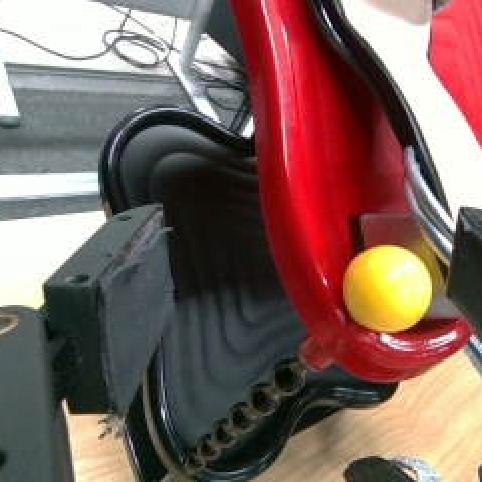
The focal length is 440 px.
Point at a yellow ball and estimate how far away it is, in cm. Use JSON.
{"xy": [388, 280], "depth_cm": 15.3}
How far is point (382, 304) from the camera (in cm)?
15.2
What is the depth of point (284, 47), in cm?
18.4
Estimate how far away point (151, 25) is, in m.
2.12
